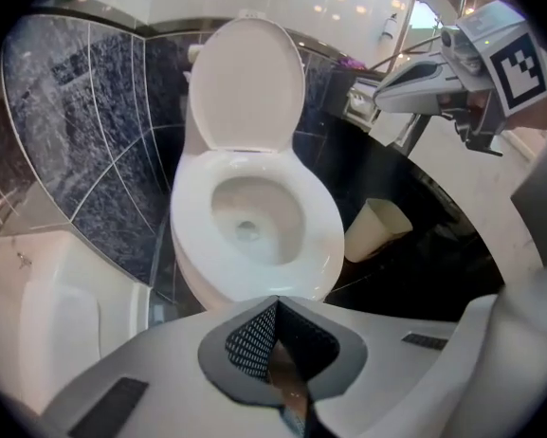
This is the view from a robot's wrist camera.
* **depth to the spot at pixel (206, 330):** 6cm
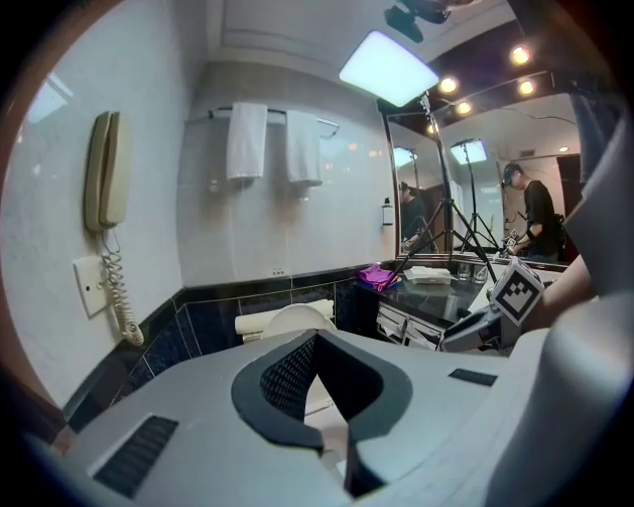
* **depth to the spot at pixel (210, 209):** 51cm
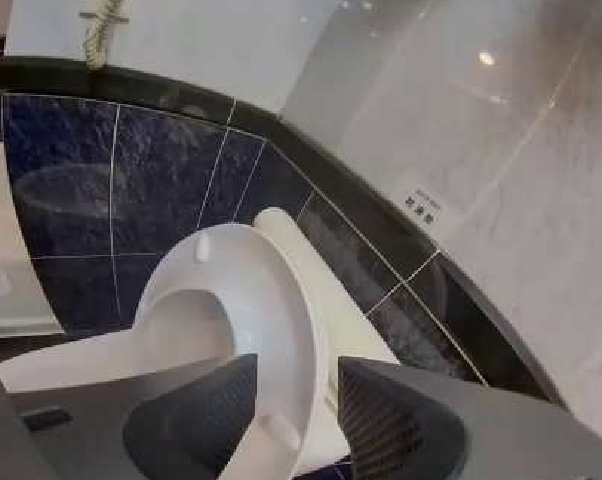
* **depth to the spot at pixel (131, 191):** 44cm
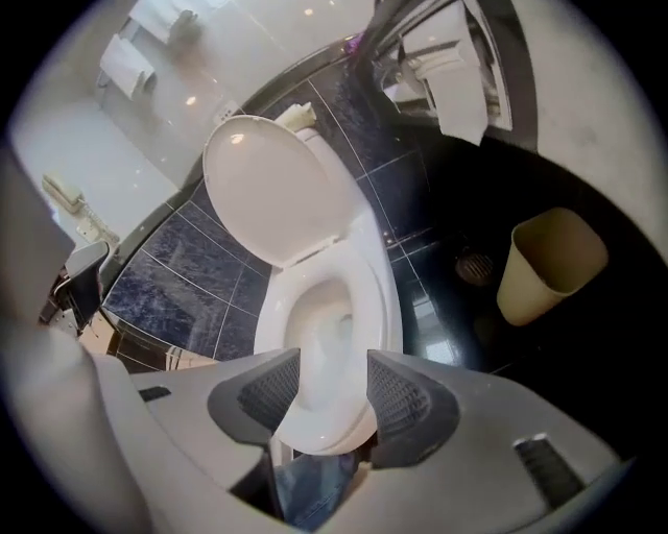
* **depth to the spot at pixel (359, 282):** 32cm
